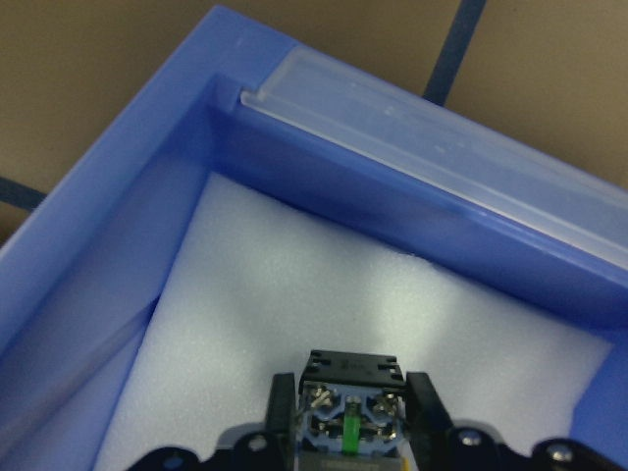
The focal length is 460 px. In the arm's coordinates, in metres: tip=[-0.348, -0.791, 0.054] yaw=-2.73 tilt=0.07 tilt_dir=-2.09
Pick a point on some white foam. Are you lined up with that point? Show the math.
White foam: pixel (271, 284)
Spot straight below the gripper: (349, 399)
Error right in the picture ≈ -0.027 m
Error up in the picture ≈ 0.039 m
Picture right, in the arm's axes = (cos(yaw), sin(yaw)) = (cos(-2.73), sin(-2.73)) = (-0.916, -0.400)
Picture up, in the arm's axes = (-sin(yaw), cos(yaw)) = (0.400, -0.916)
Move = error right × picture right + error up × picture up = -0.027 × (-0.916, -0.400) + 0.039 × (0.400, -0.916) = (0.040, -0.025) m
Goal = tip + move = (-0.348, -0.791) + (0.040, -0.025) = (-0.308, -0.816) m
Distance to move = √(0.040² + (-0.025)²) = 0.047 m
Lined up (within 0.02 m)? 0.047 ≥ 0.02, so no
